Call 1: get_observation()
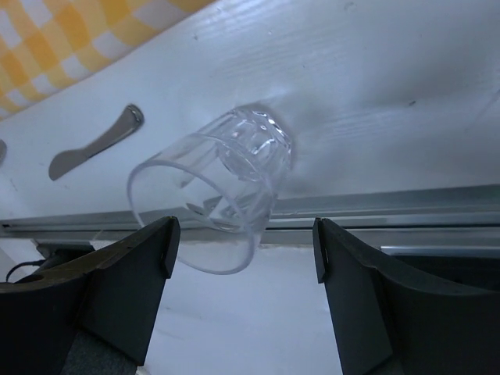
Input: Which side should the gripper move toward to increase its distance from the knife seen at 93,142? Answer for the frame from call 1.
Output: right
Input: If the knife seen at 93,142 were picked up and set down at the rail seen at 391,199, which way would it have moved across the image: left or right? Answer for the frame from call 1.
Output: right
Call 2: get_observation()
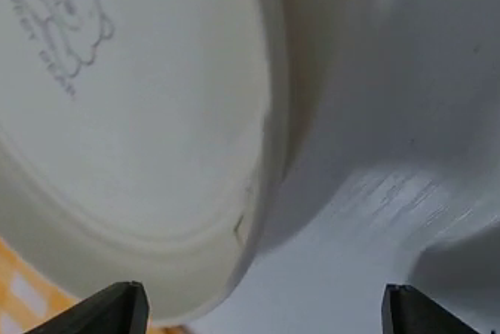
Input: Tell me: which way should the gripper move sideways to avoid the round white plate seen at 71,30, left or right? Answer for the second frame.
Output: right
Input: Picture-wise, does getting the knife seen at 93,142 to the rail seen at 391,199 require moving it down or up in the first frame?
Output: down
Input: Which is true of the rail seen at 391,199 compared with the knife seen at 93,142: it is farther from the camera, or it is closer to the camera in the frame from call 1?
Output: closer
